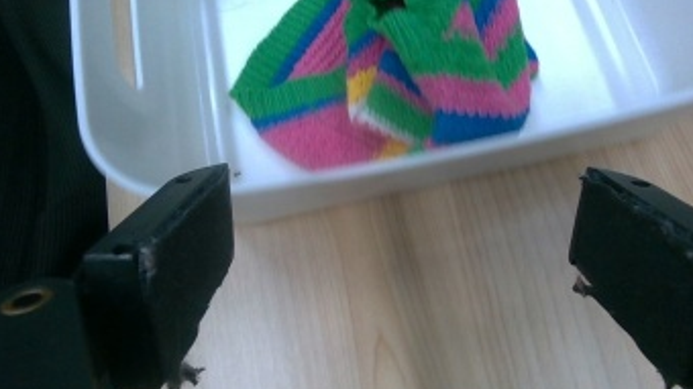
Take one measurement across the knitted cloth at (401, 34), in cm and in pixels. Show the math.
True size ≈ 14.5 cm
Endpoints: (244, 68), (516, 10)
Apparent size = √((516 - 244)² + (68 - 10)²) = 278 px
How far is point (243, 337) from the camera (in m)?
0.216
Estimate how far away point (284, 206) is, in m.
0.208
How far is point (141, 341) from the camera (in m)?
0.068
